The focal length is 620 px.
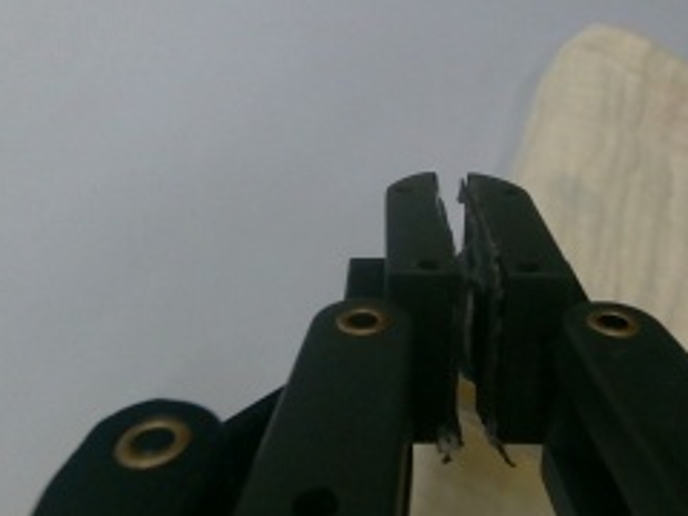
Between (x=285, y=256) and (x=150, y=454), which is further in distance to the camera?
(x=285, y=256)

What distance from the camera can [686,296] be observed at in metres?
0.165

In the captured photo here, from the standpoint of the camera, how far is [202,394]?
0.166 metres

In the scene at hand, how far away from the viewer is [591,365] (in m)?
0.066

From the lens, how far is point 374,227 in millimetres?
188

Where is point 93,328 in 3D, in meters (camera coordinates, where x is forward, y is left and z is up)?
(0.181, 0.069, -0.019)

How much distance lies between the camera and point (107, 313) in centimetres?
18.3

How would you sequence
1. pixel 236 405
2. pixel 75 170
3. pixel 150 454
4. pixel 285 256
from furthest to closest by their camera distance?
pixel 75 170 > pixel 285 256 > pixel 236 405 > pixel 150 454

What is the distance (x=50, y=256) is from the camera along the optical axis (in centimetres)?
19.6

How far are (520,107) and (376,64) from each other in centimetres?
5.5

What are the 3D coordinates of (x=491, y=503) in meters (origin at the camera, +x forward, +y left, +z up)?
(0.136, -0.033, -0.054)

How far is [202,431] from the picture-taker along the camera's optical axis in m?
0.065

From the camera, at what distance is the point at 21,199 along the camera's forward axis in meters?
0.209

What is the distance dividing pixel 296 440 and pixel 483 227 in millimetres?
46

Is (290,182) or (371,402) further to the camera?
(290,182)

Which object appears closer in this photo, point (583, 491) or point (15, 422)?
point (583, 491)

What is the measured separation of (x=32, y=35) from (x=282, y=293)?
0.160 m

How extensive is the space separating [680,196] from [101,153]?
0.189m

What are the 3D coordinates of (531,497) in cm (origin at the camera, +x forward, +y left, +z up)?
(13.8, -4.3, -5.4)

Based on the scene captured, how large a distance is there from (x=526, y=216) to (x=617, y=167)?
0.388 feet

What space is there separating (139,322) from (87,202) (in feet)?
0.166

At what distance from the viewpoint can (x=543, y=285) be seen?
0.078 meters

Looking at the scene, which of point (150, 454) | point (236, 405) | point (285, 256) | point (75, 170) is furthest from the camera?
point (75, 170)
